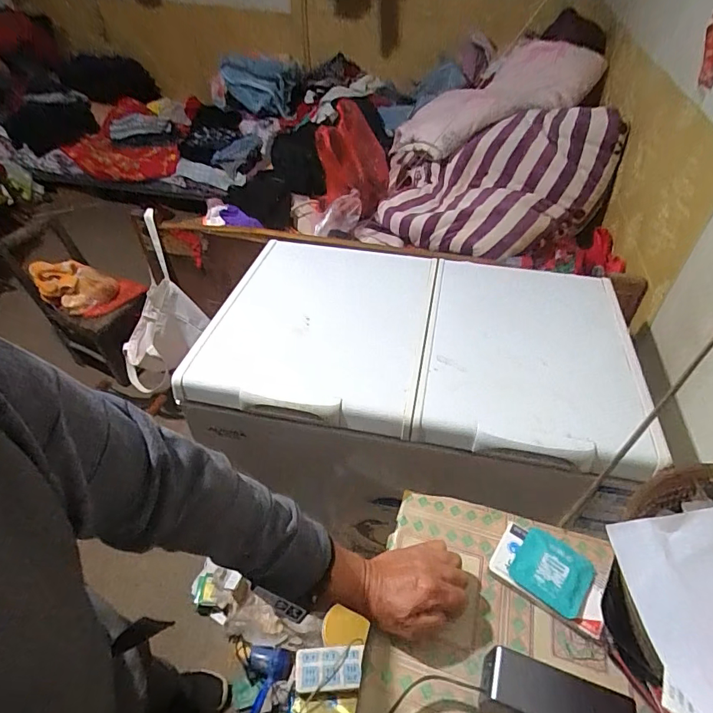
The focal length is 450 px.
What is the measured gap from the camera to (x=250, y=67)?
6.777 feet

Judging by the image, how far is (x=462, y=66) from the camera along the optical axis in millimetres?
2267

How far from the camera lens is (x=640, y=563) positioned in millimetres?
384

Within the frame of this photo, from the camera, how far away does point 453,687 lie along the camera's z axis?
46.1cm

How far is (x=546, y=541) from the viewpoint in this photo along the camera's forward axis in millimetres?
552

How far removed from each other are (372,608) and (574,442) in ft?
1.357

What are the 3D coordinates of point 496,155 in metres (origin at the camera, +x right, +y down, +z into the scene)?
(0.578, -0.829, 1.879)

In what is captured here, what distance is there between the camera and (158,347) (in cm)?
157.2

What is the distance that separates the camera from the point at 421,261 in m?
1.139

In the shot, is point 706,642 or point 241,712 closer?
point 706,642

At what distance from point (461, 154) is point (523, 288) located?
3.594 feet

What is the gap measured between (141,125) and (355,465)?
7.120 ft

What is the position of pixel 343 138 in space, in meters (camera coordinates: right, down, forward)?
(-0.045, -0.739, 1.544)

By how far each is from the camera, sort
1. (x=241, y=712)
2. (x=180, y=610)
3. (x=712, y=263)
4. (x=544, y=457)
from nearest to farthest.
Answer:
(x=544, y=457) → (x=712, y=263) → (x=241, y=712) → (x=180, y=610)

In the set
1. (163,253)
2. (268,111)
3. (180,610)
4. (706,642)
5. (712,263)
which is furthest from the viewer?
(268,111)

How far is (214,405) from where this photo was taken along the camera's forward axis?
0.831 meters

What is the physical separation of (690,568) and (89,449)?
1.596 ft

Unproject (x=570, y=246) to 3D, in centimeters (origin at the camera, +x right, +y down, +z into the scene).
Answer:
(74.5, -38.5, 158.6)

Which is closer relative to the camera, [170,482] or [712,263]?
[170,482]

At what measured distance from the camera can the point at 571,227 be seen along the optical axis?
154.3 centimetres

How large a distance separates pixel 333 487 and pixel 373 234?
866 mm

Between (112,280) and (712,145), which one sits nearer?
(712,145)

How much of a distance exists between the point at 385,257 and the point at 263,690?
1139mm
